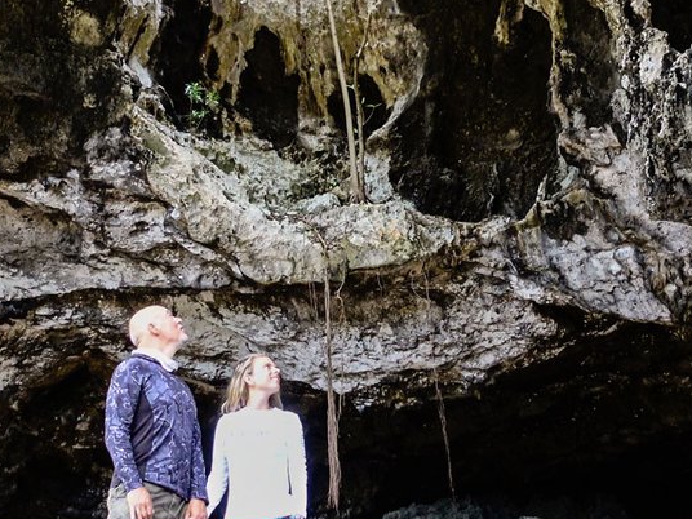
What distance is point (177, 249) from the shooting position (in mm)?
7849

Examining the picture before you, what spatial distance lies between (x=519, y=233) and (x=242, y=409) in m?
3.74

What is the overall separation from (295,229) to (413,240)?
2.65ft

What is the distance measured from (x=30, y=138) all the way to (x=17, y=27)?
70 cm

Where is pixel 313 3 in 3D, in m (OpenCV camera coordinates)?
(-0.26, -2.01, 9.03)

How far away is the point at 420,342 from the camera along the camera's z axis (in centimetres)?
844

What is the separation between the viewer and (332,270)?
794 cm

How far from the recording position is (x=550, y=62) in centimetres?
816

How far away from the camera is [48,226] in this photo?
309 inches

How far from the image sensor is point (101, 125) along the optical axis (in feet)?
24.4

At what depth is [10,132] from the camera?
24.3 feet

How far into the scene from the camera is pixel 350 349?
8.55 m

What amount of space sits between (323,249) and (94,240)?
5.02 feet

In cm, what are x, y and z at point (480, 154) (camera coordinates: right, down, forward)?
(102, -80, 868)

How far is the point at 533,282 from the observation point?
7.78m

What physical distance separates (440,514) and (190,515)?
224 inches

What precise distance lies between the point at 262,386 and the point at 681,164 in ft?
10.2

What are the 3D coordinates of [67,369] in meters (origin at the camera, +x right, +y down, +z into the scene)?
(-2.02, 0.80, 8.61)
